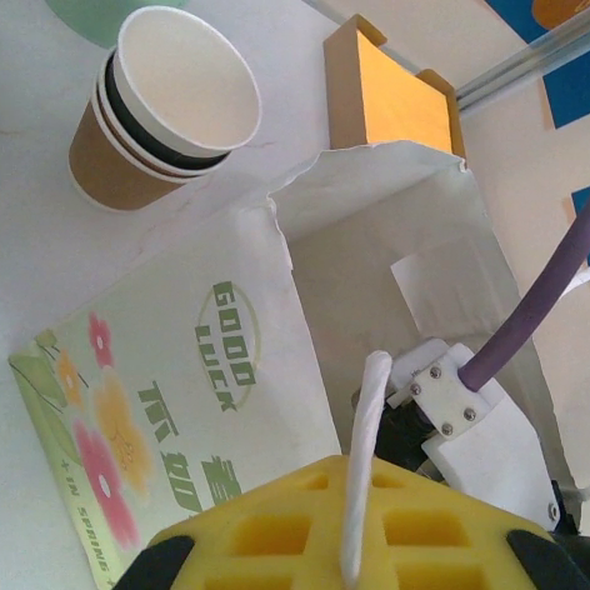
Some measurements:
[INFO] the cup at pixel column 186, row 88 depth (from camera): 32.5 cm.
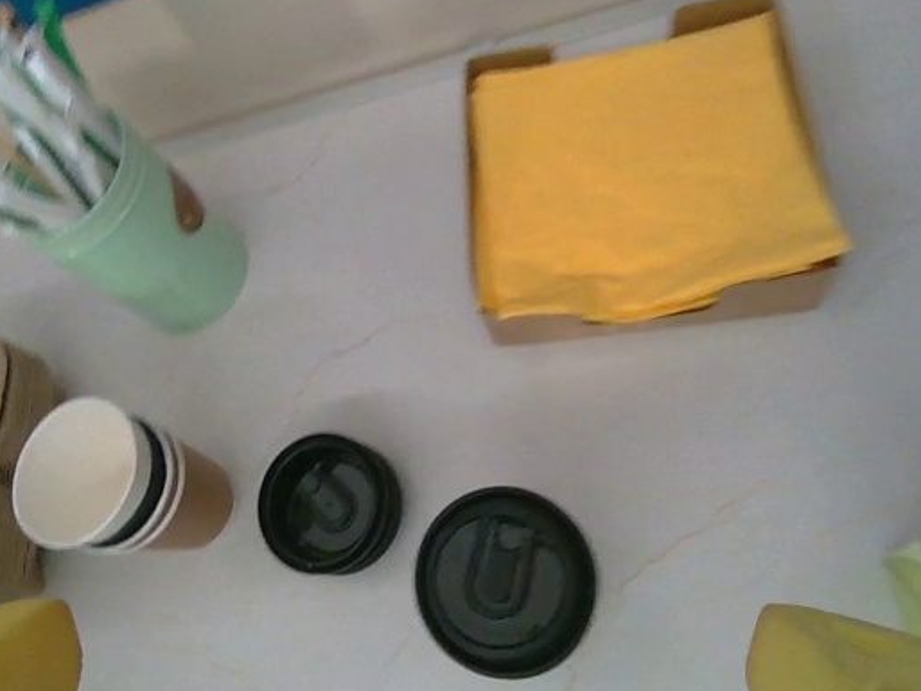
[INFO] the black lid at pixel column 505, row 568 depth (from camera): 32.6 cm.
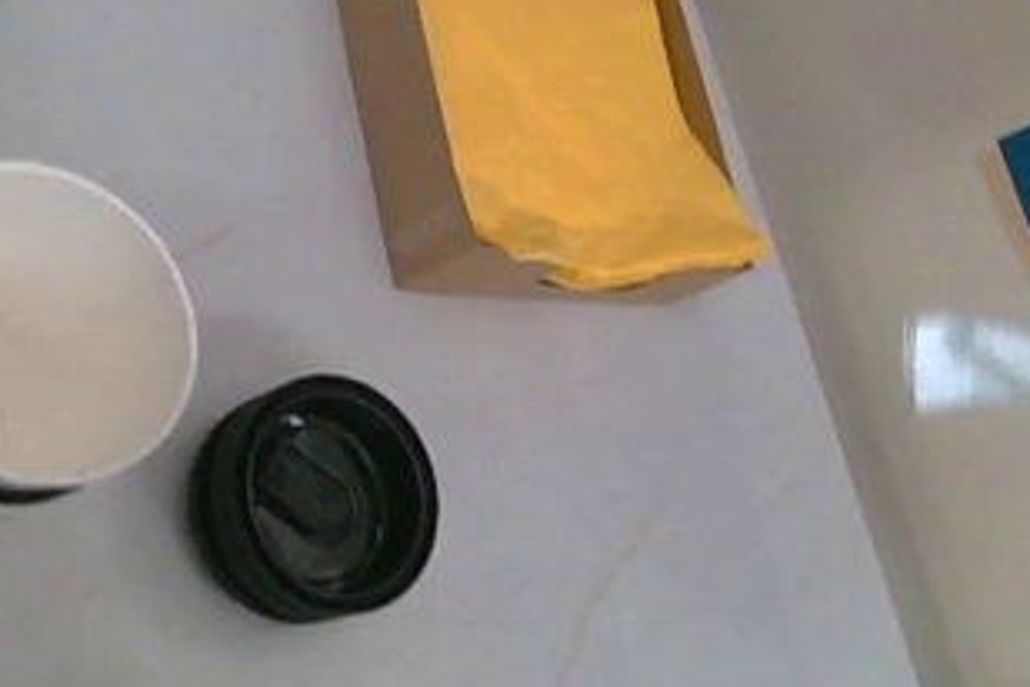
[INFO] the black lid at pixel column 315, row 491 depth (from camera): 49.5 cm.
